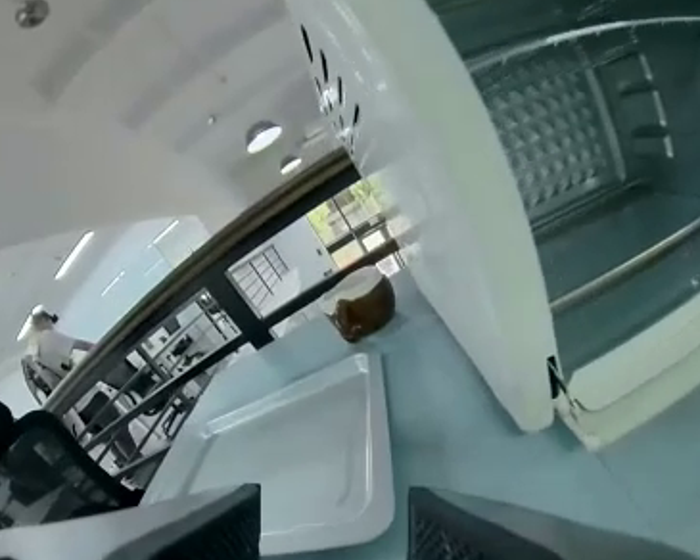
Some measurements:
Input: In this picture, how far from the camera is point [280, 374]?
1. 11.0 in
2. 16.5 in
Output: 2
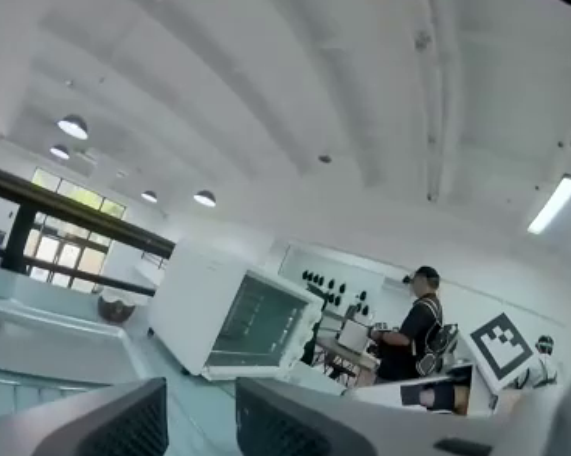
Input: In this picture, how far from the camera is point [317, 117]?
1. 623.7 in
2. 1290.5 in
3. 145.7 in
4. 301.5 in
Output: 3
